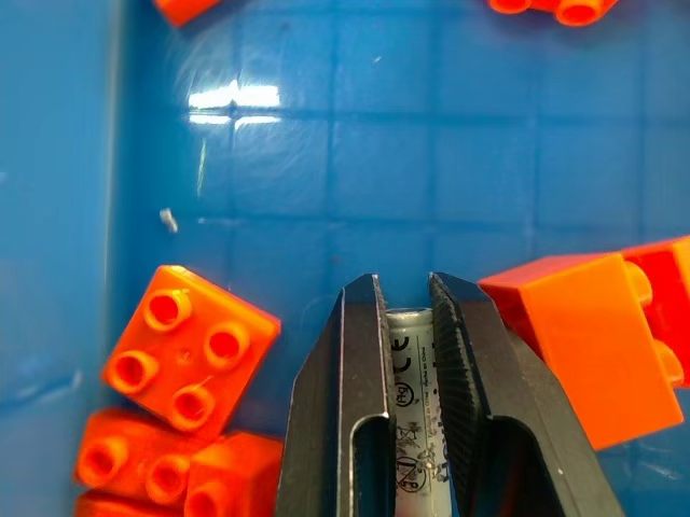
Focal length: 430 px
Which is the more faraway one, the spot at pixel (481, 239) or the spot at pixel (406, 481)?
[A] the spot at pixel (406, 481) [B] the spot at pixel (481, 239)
[B]

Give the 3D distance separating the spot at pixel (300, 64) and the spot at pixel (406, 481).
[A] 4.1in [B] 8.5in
[A]

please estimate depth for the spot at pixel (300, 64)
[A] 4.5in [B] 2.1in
[A]

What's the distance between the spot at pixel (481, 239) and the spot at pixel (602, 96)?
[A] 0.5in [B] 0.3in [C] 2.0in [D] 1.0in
[C]

